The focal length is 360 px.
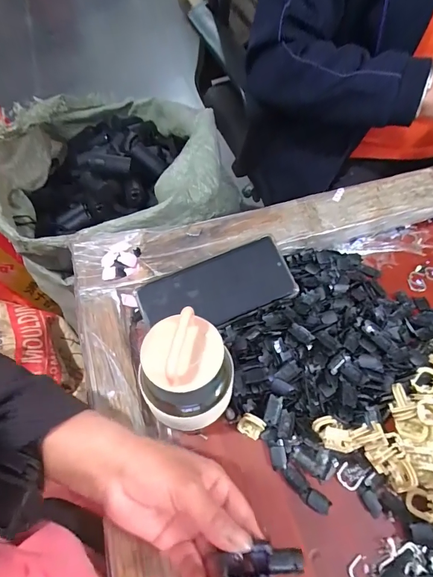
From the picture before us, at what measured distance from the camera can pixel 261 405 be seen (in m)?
0.34

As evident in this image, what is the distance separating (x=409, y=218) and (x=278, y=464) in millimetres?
332

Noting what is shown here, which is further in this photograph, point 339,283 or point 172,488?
point 339,283

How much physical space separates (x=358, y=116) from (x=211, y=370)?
16.57 inches

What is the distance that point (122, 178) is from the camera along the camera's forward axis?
1.889ft

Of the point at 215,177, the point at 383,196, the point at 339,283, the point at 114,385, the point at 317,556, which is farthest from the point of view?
the point at 215,177

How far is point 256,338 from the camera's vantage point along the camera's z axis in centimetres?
35.9

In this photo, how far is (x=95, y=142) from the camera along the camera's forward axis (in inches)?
27.34

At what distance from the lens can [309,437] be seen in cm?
32.1

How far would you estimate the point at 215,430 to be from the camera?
0.34m

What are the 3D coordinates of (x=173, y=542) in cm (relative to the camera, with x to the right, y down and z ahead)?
(-3.0, 17.9, 25.2)

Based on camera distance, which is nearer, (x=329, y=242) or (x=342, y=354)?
(x=342, y=354)

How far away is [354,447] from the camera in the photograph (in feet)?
1.04

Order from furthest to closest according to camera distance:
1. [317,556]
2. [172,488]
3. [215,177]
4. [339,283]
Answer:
1. [215,177]
2. [339,283]
3. [317,556]
4. [172,488]

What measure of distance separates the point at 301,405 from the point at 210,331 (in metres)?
0.12

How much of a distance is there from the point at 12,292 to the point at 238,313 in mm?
677

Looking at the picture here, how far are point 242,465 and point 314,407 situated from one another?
3.23 inches

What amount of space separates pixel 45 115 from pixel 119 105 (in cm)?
21.6

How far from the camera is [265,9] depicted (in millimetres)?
443

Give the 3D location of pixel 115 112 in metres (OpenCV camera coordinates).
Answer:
(-0.212, -0.369, 0.752)

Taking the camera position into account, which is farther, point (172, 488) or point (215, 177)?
point (215, 177)

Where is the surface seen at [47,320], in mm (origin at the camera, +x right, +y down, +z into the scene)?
(-378, 72, 802)

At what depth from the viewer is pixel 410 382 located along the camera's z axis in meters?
0.33
